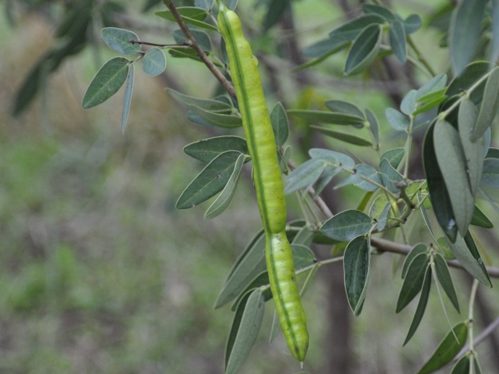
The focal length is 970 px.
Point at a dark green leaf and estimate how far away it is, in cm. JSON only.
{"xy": [454, 172], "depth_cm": 33.1}
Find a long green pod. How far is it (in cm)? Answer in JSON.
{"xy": [264, 180], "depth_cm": 36.9}
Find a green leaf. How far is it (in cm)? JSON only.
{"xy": [438, 187], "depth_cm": 34.2}
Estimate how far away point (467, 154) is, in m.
0.332
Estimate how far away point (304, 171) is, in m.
0.364
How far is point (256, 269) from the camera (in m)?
0.458
